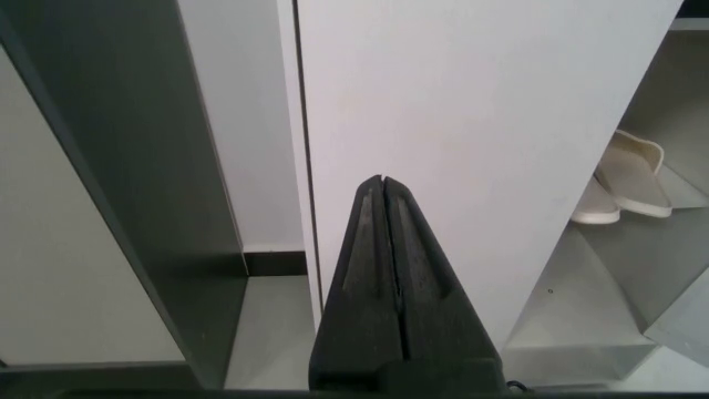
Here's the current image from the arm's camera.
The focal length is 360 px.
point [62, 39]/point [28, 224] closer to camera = Point [62, 39].
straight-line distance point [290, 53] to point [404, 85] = 7.5 cm.
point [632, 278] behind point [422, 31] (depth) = 28.7 cm.
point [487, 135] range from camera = 25.7 cm.
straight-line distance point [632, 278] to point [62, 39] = 67.9 cm.
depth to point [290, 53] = 22.3 cm.
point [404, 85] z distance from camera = 23.4 cm.
